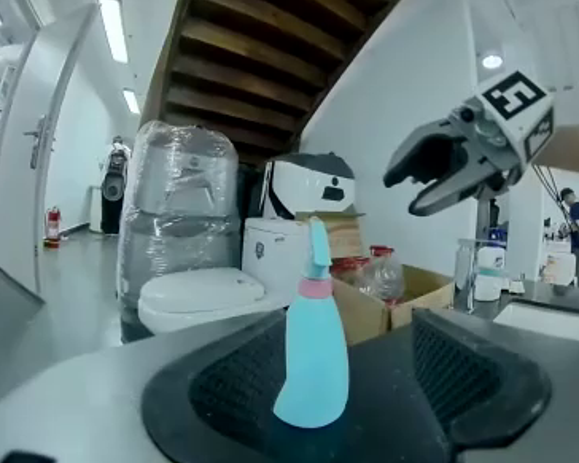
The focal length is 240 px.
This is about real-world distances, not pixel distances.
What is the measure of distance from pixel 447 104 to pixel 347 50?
980 millimetres

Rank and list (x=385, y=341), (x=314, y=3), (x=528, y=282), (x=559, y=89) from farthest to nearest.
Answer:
1. (x=559, y=89)
2. (x=314, y=3)
3. (x=528, y=282)
4. (x=385, y=341)

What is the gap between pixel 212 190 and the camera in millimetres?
1163

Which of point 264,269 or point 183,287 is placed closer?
point 183,287

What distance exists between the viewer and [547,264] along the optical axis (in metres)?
0.727

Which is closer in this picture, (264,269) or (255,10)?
(264,269)

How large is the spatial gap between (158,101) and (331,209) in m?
1.581

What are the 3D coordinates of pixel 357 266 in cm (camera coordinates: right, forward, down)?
(32.6, 114.6, 17.8)

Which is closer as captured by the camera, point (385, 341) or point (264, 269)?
point (385, 341)

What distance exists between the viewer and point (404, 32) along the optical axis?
46.15 inches

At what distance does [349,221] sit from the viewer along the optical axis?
1.198 m

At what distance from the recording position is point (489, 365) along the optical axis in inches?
1.92

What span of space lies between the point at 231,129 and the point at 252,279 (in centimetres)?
163.8

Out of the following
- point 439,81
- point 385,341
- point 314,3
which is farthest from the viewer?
point 314,3

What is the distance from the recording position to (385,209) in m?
1.381

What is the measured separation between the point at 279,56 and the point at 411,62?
96.2 centimetres

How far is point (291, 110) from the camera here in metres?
2.046

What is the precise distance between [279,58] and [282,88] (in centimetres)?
28.7

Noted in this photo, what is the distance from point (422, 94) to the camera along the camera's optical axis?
111.0cm

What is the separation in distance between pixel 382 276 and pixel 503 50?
7.124ft

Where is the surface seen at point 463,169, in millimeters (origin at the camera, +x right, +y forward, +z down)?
(175, 196, -60)

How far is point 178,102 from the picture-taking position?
1.711 m

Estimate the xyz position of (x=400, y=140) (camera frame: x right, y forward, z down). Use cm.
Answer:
(65.8, 127.2, -54.8)
